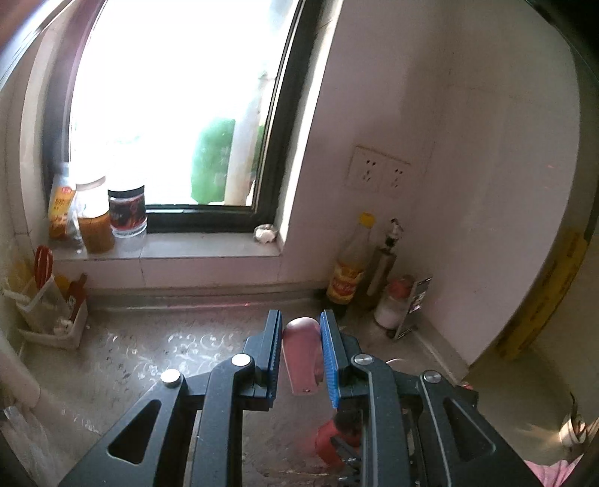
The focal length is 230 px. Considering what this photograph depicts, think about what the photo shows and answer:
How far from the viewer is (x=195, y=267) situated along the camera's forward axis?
0.434 metres

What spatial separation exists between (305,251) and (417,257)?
30.7 cm

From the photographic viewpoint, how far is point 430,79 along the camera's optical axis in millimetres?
366

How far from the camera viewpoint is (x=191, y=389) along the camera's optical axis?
65 mm

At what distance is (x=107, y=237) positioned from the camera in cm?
34.5

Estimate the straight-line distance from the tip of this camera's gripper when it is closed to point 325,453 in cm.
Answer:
27.2

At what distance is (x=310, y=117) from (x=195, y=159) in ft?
0.946

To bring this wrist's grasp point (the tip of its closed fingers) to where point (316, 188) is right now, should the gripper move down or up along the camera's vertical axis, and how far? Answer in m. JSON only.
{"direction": "up", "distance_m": 0.170}

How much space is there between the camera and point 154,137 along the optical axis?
0.407 metres

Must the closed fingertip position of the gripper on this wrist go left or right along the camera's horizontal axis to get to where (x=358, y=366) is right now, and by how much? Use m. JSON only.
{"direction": "right", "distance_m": 0.021}

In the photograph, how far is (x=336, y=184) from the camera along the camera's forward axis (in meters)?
0.449

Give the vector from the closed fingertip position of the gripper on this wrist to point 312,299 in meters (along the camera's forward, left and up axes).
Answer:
(0.452, -0.035, -0.075)

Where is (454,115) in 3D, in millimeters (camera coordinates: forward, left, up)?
(389, -382, 348)

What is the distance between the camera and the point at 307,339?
0.373 feet

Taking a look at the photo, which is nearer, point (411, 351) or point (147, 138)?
point (147, 138)

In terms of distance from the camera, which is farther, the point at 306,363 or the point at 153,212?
the point at 153,212

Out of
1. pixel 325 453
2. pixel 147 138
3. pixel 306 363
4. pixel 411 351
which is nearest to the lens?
pixel 306 363

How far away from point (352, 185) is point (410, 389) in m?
0.447

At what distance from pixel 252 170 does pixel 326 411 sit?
54.7 centimetres

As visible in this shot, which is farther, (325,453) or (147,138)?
(147,138)

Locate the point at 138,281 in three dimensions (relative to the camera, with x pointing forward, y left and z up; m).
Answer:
(0.394, 0.334, -0.051)

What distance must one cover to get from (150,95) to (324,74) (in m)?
0.396

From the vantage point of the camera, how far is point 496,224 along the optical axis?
347 mm

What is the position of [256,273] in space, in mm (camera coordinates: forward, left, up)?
(498, 93, -36)

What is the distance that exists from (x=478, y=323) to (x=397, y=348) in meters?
0.209

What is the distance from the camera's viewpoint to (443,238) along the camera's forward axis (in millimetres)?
482

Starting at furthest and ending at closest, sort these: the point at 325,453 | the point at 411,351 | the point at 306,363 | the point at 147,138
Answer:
1. the point at 411,351
2. the point at 147,138
3. the point at 325,453
4. the point at 306,363
